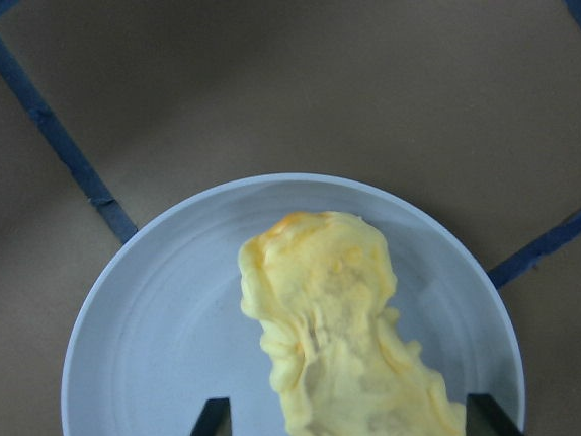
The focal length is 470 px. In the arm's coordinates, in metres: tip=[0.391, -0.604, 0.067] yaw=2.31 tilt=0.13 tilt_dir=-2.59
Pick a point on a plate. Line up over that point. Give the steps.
Plate: pixel (162, 342)
Where the gripper would land: (341, 395)
Gap right in the image ≈ -0.080 m
Gap up in the image ≈ 0.015 m
Image right, in the arm's axes = (cos(yaw), sin(yaw)) = (cos(2.31), sin(2.31)) = (-0.674, 0.739)
Image up, in the arm's axes = (-sin(yaw), cos(yaw)) = (-0.739, -0.674)
Move = gap right × image right + gap up × image up = -0.080 × (-0.674, 0.739) + 0.015 × (-0.739, -0.674) = (0.043, -0.069) m
Target = tip + move = (0.391, -0.604) + (0.043, -0.069) = (0.434, -0.673) m
Length of the move = √(0.043² + (-0.069)²) = 0.081 m
Lined up before moving (within 0.02 m)? 0.081 ≥ 0.02, so no
